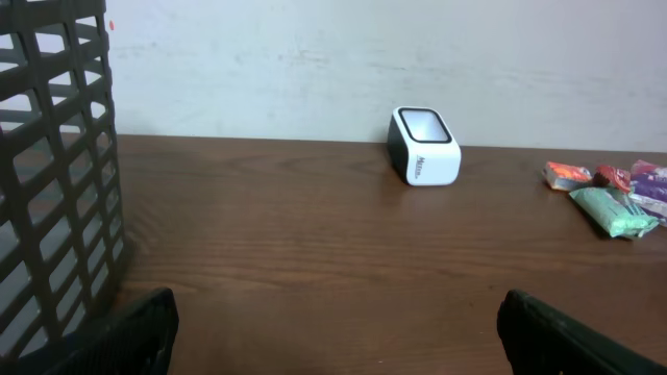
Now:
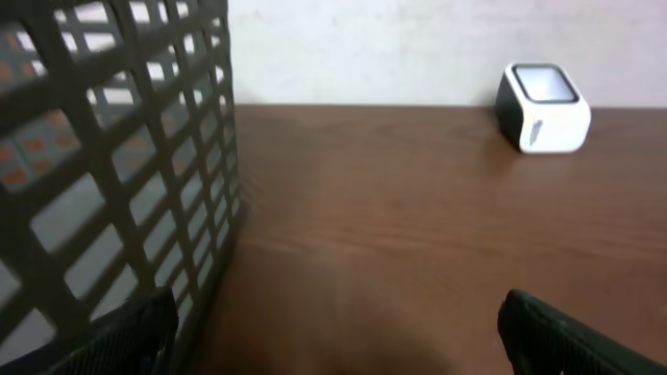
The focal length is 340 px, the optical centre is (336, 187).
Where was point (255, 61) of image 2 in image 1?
[153, 92]
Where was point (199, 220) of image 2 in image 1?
[67, 267]
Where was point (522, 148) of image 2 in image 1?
[409, 181]
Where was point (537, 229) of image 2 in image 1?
[419, 254]
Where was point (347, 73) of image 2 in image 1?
[251, 108]
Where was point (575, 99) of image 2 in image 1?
[449, 140]
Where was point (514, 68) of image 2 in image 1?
[400, 111]
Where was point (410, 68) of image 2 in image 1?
[311, 106]
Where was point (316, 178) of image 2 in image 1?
[215, 214]
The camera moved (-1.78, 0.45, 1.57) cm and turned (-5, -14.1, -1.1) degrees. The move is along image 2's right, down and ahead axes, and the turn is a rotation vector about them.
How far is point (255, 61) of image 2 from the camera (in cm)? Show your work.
In image 1: (153, 92)
Lens distortion: small
With the camera's turn undone = (153, 92) rotated by (5, 14.1, 1.1) degrees = (249, 67)
Shift in x = 249 - 255 = -6 px, too small to triangulate
Depth by eye ≈ 56.2 cm
